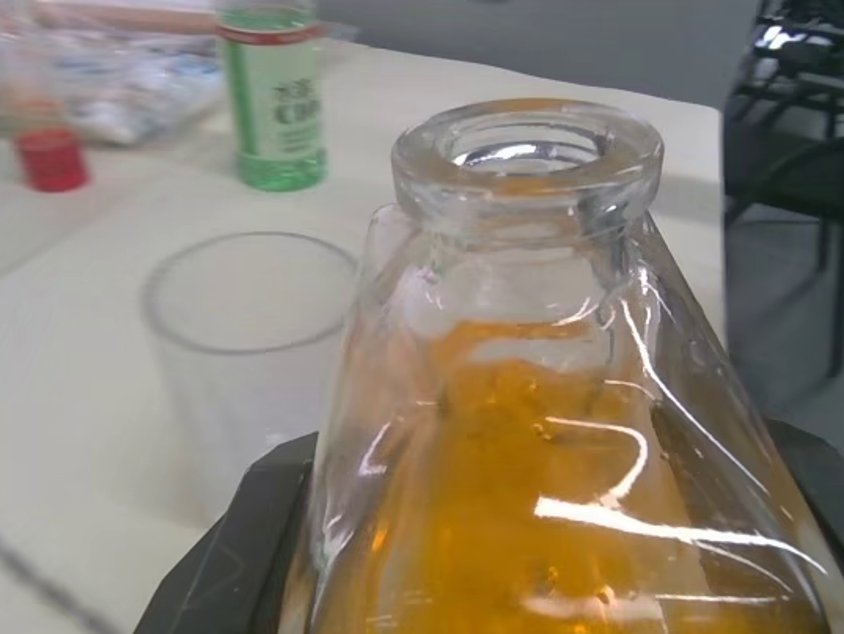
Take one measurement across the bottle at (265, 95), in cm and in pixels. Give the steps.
Real size ~ 5.7 cm
Edge pixels: (230, 96), (320, 94)
Size in the image = sqrt((320 - 230)**2 + (96 - 94)**2) = 90 px
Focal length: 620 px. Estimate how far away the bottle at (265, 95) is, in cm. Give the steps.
Depth = focal length * real size / size in the image = 620 * 5.7 / 90 = 39.3 cm
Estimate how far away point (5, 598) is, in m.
0.205
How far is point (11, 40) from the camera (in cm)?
36.0
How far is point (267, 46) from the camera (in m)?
0.375
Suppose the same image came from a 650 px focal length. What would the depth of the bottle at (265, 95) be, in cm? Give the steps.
Depth = focal length * real size / size in the image = 650 * 5.7 / 90 = 41.2 cm
